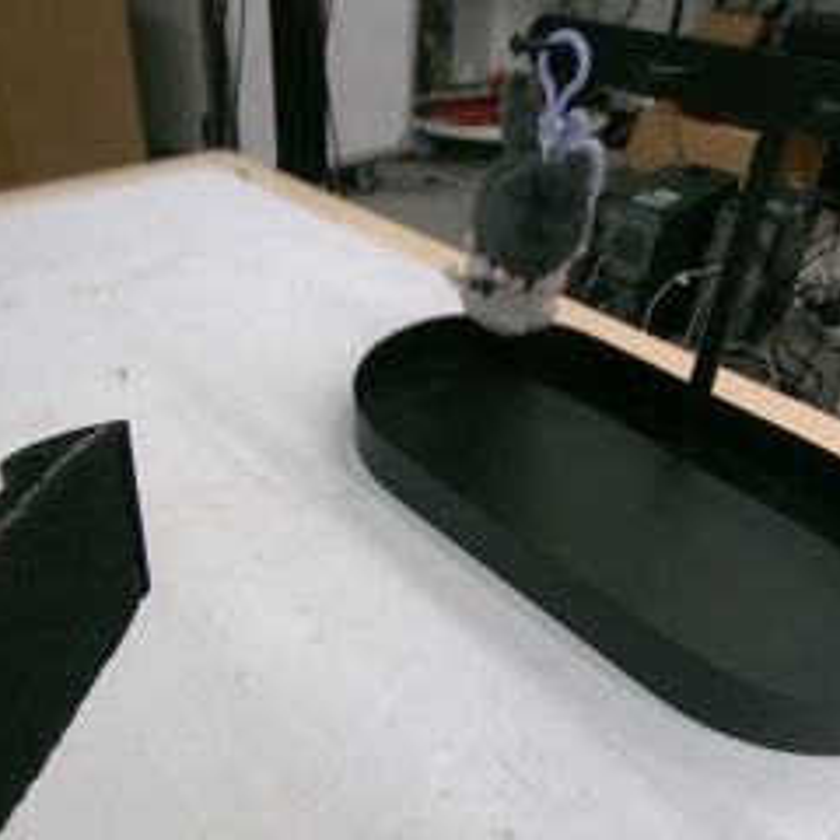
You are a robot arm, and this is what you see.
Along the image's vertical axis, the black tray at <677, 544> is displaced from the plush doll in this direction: down.
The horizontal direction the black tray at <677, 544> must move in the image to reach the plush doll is left.
